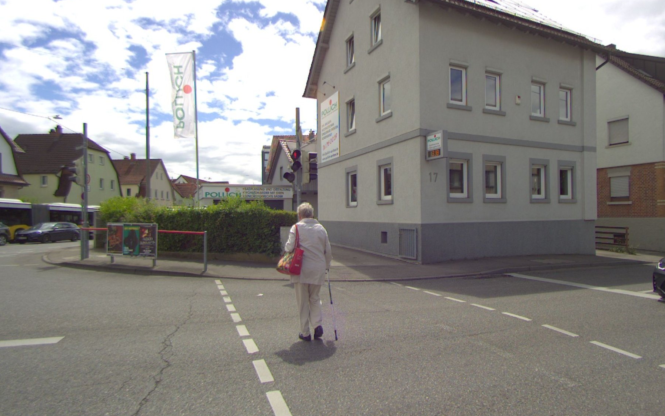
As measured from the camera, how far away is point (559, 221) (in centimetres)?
1465

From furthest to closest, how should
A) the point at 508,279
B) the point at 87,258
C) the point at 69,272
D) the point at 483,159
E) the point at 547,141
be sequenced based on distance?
the point at 547,141 > the point at 483,159 > the point at 87,258 > the point at 69,272 > the point at 508,279

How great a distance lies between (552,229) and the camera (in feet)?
47.5

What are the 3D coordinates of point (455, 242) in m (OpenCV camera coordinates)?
(4.21, 1.15, 12.41)

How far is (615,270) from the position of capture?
10.7 meters

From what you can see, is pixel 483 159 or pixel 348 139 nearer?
pixel 483 159

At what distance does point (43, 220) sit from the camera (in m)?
29.0

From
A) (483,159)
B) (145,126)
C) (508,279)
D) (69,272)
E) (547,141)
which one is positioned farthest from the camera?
(145,126)

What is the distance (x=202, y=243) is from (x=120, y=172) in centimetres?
5463

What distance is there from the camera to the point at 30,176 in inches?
1534

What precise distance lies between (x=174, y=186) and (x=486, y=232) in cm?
6903

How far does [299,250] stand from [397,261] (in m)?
8.39

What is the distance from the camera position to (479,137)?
12.9 meters

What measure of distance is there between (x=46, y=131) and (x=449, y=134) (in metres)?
50.2

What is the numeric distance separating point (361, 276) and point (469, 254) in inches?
205

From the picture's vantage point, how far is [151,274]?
368 inches

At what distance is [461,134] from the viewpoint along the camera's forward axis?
12.6 m

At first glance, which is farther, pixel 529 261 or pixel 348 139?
pixel 348 139

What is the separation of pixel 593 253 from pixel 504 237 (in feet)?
15.1

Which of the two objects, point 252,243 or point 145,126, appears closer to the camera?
point 252,243

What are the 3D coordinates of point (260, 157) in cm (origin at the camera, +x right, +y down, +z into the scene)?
(-1033, -703, 5316)

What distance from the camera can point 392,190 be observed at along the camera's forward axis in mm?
13097

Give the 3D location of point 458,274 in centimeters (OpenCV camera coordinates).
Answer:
(349, 177, 1002)
